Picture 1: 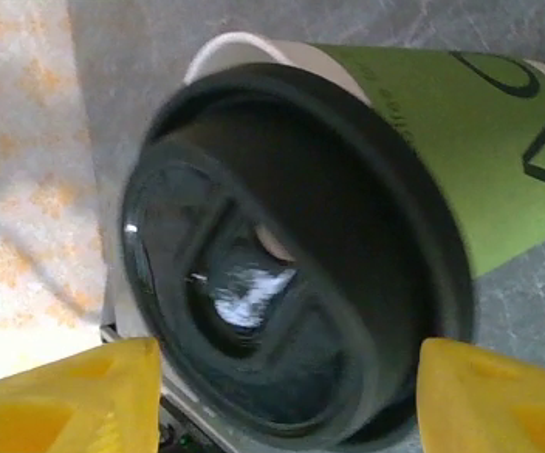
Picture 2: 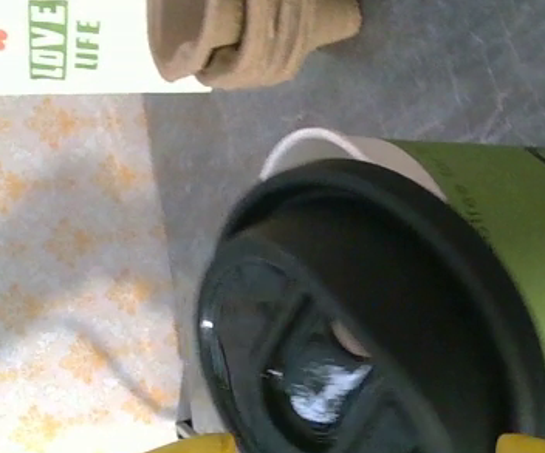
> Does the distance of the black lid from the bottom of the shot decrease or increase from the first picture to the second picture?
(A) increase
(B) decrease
B
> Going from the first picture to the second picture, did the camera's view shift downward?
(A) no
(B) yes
A
